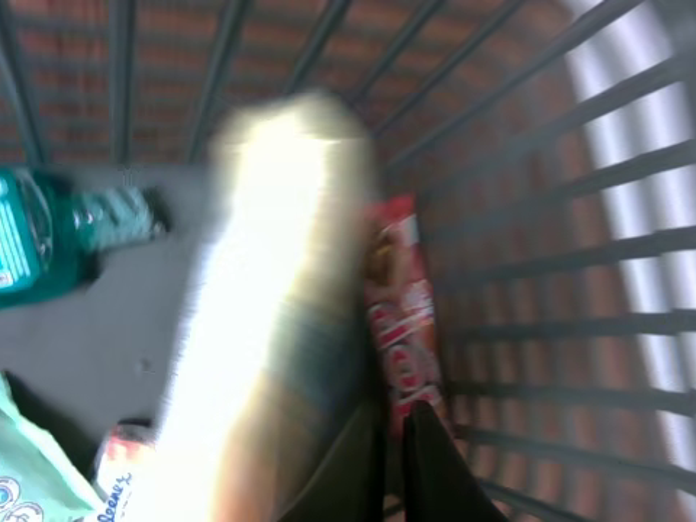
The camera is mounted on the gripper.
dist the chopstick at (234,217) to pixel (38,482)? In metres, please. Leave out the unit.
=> Can't see any chopstick.
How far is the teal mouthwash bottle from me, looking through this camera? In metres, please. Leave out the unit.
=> 0.23
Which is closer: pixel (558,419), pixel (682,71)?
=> pixel (682,71)
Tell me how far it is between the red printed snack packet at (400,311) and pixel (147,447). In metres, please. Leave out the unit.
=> 0.17
